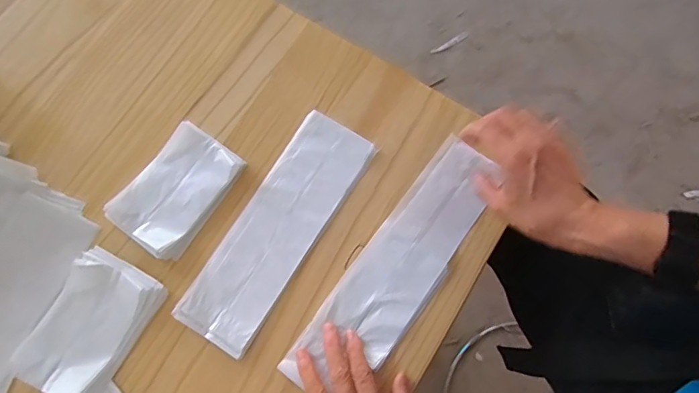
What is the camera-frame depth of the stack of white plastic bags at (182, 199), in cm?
49.6
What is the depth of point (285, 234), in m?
0.489
